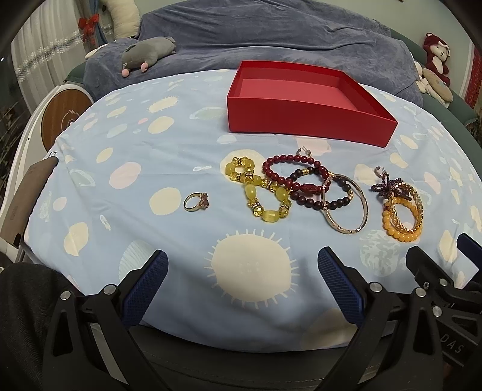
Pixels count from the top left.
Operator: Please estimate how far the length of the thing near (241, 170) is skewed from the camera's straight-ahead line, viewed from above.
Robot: approximately 35°
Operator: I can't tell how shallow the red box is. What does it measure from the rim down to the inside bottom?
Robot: approximately 5 centimeters
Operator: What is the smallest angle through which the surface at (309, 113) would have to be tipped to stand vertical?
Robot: approximately 0°
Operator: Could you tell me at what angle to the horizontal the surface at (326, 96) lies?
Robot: approximately 1°
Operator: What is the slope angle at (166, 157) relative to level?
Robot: approximately 0°
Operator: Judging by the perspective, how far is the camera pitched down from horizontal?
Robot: approximately 53°
